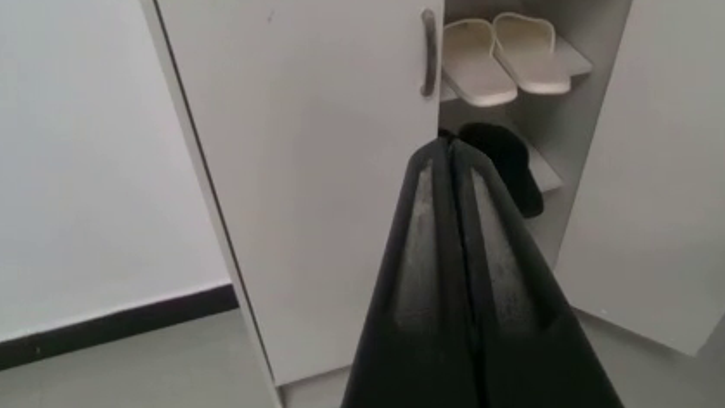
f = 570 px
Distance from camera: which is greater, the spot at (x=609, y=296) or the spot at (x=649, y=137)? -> the spot at (x=609, y=296)
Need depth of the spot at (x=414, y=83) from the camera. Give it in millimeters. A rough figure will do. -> about 558 millimeters
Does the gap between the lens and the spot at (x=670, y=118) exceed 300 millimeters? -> yes
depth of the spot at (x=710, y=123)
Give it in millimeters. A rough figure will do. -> about 621 millimeters
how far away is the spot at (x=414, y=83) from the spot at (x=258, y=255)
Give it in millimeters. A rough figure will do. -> about 259 millimeters
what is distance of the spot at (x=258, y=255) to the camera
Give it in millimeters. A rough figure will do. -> about 649 millimeters
